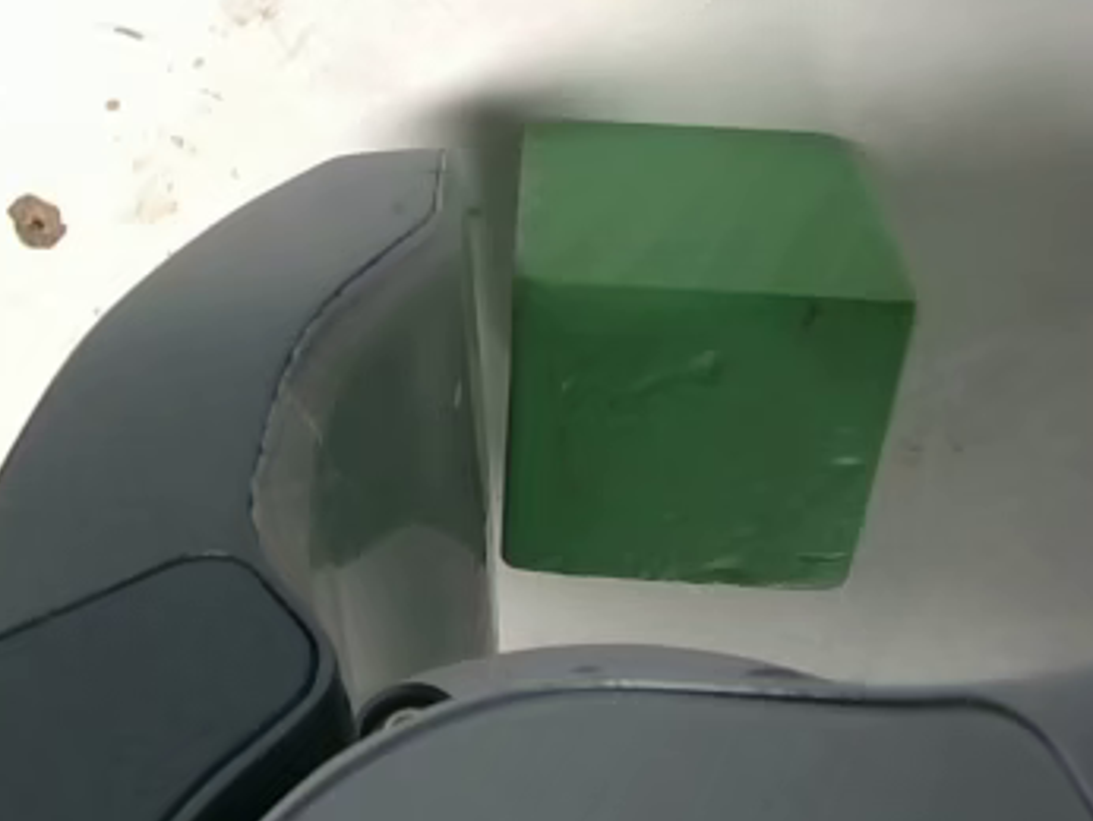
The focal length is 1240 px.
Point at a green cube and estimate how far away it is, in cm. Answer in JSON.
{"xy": [709, 323], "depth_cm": 12.1}
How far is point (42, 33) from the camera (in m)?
0.156
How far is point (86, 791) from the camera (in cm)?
6.3
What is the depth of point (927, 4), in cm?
14.6
